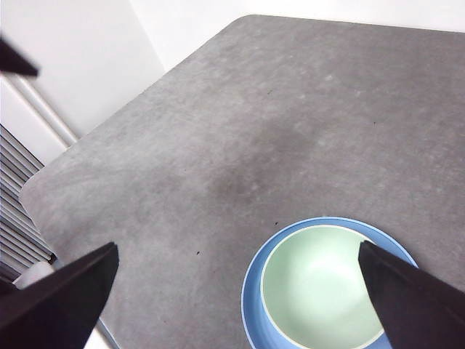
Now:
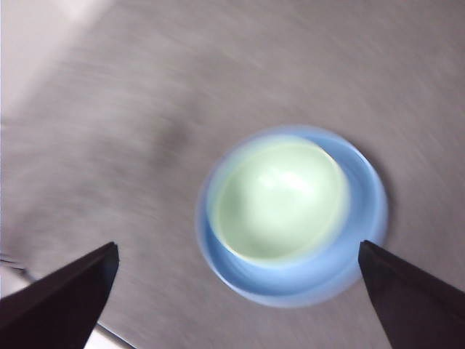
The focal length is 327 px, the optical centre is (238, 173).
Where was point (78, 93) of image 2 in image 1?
[158, 128]
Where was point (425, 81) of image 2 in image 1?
out of view
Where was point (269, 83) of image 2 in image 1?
[335, 168]
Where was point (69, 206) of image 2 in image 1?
[122, 225]
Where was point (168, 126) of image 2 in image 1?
[231, 179]
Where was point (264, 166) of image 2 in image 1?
[316, 245]
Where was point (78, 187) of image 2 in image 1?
[135, 211]
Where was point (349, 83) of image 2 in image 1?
[413, 191]
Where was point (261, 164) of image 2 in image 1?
[314, 242]
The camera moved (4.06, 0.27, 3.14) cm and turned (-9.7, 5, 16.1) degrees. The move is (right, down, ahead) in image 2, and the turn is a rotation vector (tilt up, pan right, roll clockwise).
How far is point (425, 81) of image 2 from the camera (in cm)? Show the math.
Same point in image 1: out of view, so can't triangulate
Depth ≈ 38.0 cm
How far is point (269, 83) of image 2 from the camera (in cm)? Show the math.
Same point in image 1: (335, 168)
Lens distortion: small
Without the rotation = (335, 168) rotated by (9.7, -5, -16.1) degrees = (294, 90)
Disparity in x = 294 - 269 = 25 px
Pixels from centre = 294 - 238 = 56 px
Depth = (focal length * move right - pixels from centre * move ahead) / disparity = (327 * 4.06 - 56 * 3.14) / 25 = (1327.62 - 175.84) / 25 = 1151.78 / 25 = 46.1 cm
